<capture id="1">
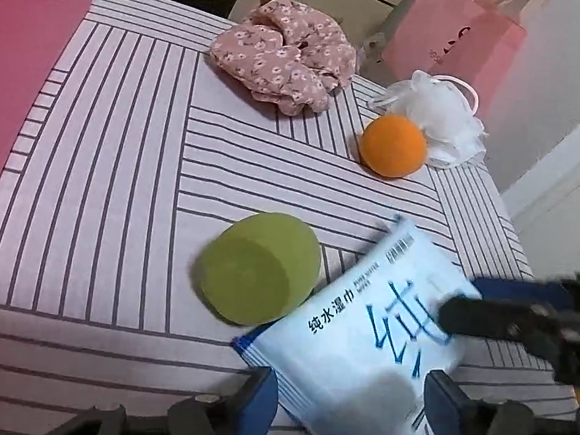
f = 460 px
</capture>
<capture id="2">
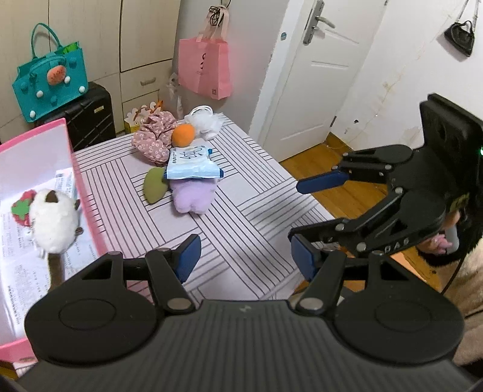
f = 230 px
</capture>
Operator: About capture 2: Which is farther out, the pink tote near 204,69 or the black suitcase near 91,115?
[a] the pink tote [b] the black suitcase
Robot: [a]
